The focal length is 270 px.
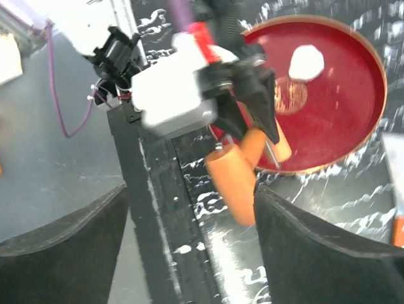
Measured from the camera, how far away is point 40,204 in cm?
58.5

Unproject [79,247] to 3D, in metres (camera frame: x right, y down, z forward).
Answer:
(-0.038, 0.030, 0.084)

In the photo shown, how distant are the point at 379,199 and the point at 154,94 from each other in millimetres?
398

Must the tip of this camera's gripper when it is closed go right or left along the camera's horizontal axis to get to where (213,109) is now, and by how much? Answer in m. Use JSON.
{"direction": "right", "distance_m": 0.020}

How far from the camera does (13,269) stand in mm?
53

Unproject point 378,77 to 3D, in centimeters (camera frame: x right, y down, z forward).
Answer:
(28.8, -12.2, 45.3)

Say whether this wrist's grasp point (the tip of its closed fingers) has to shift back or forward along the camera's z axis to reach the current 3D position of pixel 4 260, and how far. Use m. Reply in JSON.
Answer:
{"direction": "back", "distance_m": 0.098}

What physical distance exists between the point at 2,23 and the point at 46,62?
14.3 centimetres

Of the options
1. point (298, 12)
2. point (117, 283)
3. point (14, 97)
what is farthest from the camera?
point (14, 97)

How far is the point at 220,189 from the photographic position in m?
0.207

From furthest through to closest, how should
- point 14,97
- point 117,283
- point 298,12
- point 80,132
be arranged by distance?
point 14,97
point 80,132
point 298,12
point 117,283

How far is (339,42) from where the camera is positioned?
496 mm

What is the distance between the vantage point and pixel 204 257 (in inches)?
18.16

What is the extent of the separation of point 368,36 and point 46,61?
75.1 centimetres

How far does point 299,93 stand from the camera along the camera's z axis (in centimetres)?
49.7

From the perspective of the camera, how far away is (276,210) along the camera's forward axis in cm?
10.8

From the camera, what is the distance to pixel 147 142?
21.98 inches

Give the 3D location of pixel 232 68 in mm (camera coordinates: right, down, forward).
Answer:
(23, -61, 204)

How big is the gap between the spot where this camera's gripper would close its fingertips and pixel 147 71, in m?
0.080

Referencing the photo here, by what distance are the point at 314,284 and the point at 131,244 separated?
473mm

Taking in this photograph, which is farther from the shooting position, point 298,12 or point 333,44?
point 298,12

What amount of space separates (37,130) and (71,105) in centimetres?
10.7

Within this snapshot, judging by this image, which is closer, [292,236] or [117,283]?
[292,236]

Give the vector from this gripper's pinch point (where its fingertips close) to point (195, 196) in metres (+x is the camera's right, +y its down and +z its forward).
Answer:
(0.000, 0.061, 0.347)

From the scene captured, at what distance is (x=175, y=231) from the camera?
0.488m

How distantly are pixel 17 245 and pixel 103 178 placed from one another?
521 mm
